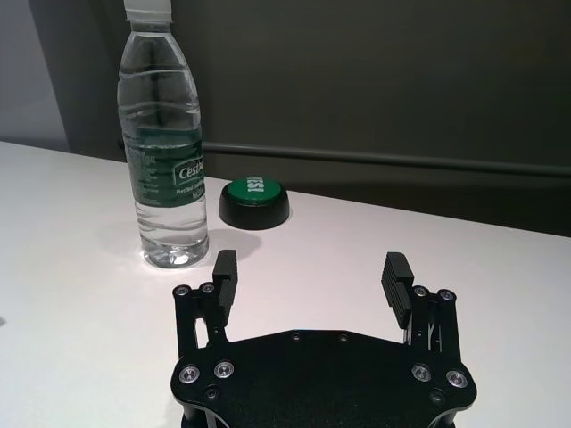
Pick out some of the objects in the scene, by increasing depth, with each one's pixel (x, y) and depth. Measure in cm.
clear plastic water bottle: [159, 111]; 25.6 cm
green and black button: [250, 202]; 39.8 cm

